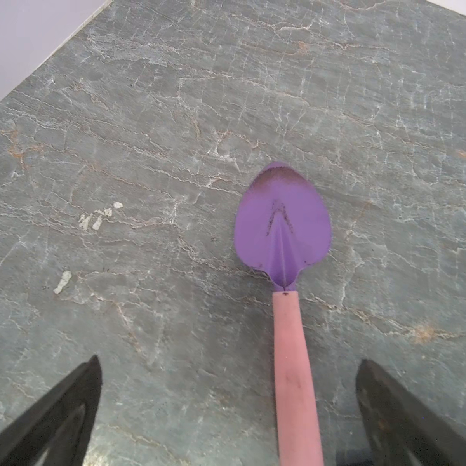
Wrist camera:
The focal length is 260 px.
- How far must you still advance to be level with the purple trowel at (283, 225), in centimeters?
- 10.9 cm
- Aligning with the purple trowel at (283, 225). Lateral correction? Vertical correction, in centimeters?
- right by 4.6 cm, then up by 0.4 cm
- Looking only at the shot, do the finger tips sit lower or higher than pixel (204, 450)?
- higher
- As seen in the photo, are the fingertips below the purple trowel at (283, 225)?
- yes
